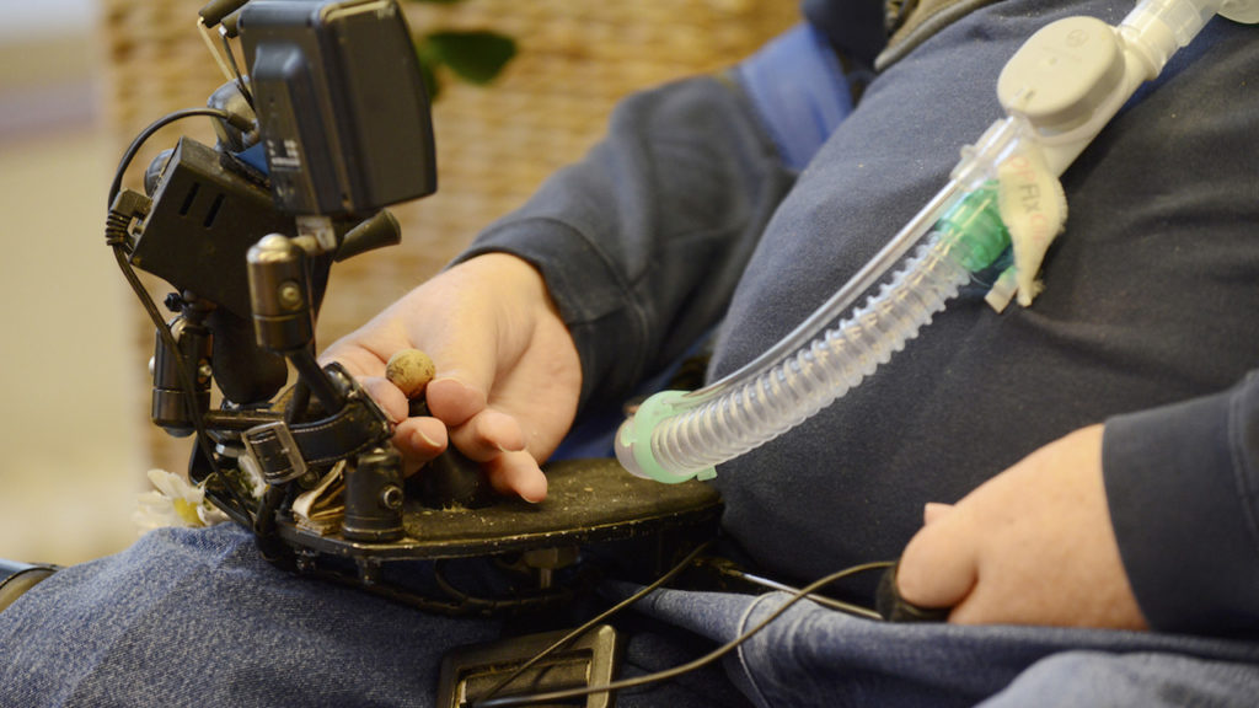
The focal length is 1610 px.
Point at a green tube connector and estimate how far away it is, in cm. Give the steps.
Location: (641, 440)
Edge pixels: (646, 400), (659, 481)
Size in the image = √((659 − 646)² + (481 − 400)²) = 82 px
Real size ≈ 3.8 cm
Distance from the camera = focal length × real size ÷ size in the image = 1610 × 3.8 ÷ 82 = 74.6 cm
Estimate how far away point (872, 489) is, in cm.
69.2
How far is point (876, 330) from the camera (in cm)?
66.5
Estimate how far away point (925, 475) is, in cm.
67.7
